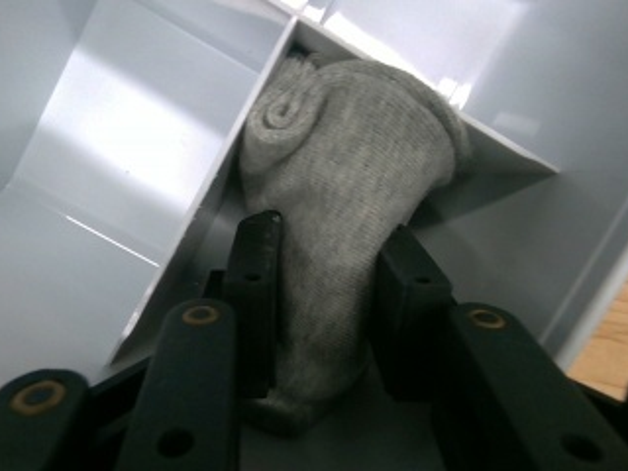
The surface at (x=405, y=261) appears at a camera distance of 8.1 cm.
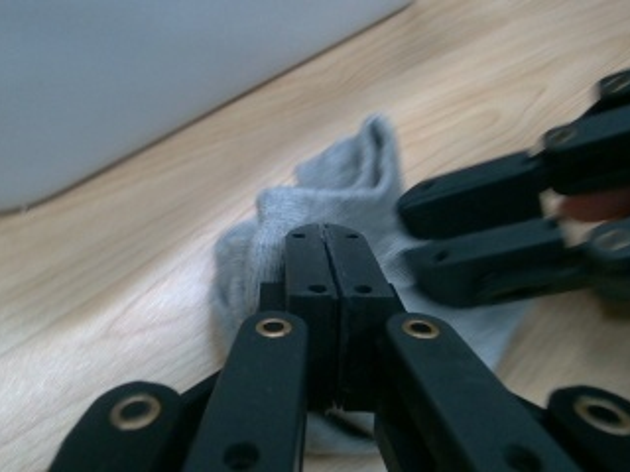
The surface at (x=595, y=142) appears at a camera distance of 11.8 cm.
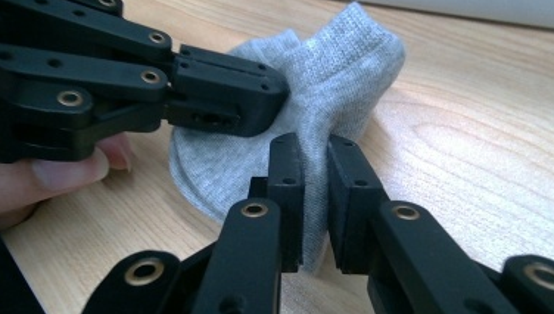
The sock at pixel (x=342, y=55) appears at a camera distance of 8.9 cm.
